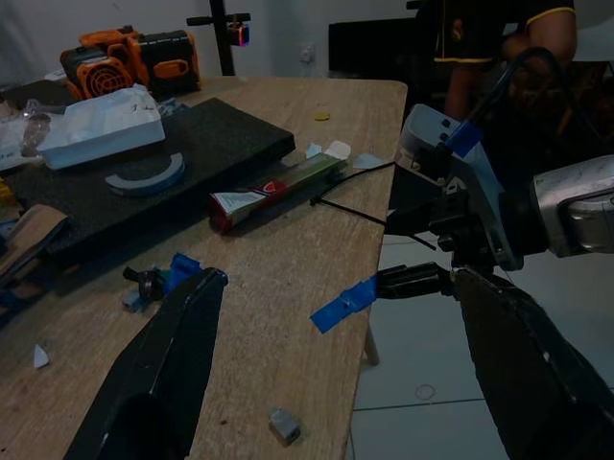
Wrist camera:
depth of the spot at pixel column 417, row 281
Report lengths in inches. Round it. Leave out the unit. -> 11
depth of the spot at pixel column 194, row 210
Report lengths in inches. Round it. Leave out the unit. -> 13
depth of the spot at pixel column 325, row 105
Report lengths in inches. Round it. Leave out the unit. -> 21
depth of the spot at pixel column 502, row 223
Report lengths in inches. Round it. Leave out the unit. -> 10
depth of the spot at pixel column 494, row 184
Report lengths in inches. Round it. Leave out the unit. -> 10
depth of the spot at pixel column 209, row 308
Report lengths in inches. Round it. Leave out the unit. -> 4
